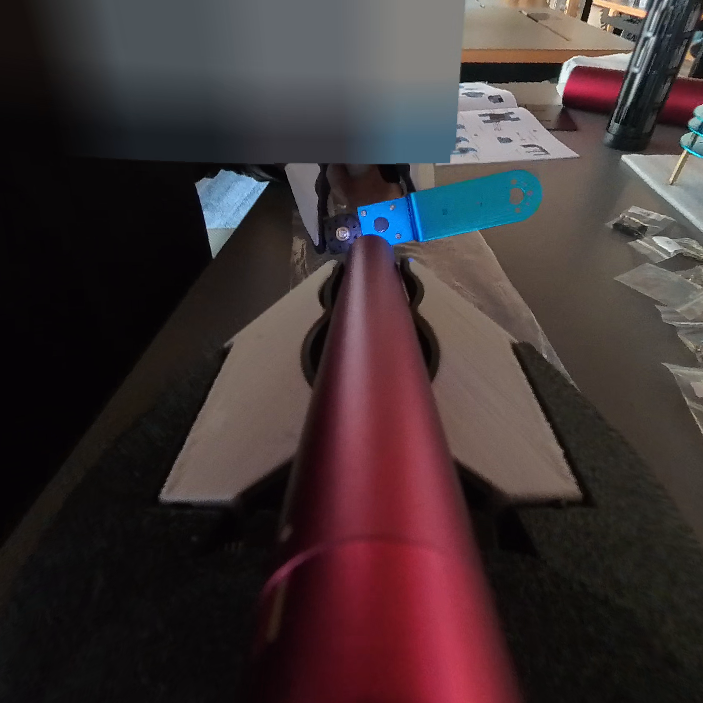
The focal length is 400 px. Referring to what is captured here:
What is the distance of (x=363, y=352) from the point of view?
0.08 metres

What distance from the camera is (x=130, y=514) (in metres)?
0.07

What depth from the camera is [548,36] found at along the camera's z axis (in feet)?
3.68

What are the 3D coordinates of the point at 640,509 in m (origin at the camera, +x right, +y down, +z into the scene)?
(0.044, 0.023, 0.062)

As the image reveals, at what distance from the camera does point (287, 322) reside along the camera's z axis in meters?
0.10

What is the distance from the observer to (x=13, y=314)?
9.75 inches

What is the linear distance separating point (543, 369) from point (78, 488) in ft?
0.29

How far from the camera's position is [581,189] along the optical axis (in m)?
0.41

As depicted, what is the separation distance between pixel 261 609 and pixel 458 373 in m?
0.05

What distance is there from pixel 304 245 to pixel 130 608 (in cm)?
33.5

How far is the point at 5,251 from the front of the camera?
0.24m

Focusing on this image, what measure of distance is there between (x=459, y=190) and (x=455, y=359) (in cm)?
13.2

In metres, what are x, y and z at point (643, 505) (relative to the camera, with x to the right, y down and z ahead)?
(0.045, 0.023, 0.062)

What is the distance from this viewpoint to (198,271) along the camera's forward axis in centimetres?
38.1

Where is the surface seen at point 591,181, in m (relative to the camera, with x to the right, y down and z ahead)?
(0.275, -0.196, 0.423)

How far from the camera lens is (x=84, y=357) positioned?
0.28m

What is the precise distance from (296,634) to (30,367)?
279 millimetres
